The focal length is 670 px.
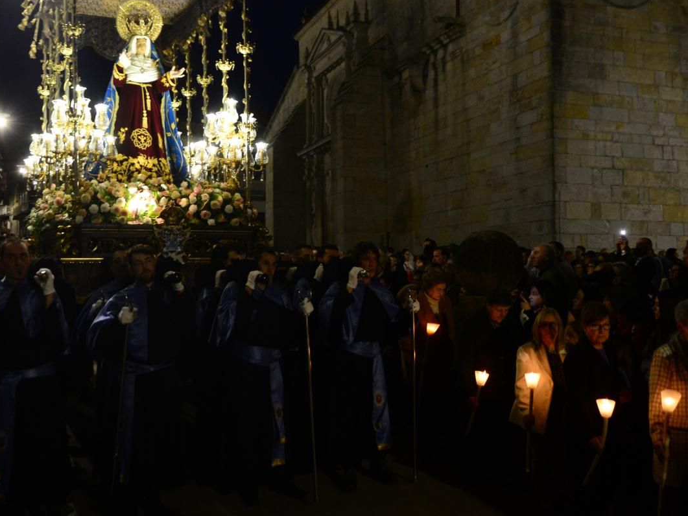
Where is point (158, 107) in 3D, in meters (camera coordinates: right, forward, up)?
(-3.21, 11.53, 2.60)

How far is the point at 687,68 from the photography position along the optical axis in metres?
13.8

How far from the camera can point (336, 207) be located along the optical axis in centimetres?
2019

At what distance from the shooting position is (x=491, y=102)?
14.7 meters

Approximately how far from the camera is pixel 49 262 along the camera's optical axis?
559 cm

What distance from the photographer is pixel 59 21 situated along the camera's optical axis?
11366 millimetres

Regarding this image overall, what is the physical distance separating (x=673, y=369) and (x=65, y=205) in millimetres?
7949

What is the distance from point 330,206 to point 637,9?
11.4 metres

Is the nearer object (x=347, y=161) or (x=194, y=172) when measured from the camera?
(x=194, y=172)

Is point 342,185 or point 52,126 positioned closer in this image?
point 52,126

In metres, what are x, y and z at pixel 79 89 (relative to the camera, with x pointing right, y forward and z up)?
(-4.15, 10.39, 2.64)

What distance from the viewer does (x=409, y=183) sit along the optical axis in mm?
18858

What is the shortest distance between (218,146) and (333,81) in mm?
13103

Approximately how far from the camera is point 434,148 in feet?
57.4

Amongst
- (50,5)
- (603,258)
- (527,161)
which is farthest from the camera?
(527,161)

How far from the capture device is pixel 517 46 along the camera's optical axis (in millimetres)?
13766

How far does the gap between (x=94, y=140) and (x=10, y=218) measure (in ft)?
119

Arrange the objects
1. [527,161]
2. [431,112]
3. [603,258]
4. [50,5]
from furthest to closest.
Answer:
[431,112], [527,161], [50,5], [603,258]

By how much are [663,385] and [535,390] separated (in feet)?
3.27

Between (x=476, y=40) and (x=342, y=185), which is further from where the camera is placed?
(x=342, y=185)

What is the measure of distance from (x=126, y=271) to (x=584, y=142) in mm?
9927

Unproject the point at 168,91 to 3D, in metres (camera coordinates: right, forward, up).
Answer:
(-3.12, 11.82, 2.97)

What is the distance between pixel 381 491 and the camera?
17.4 ft
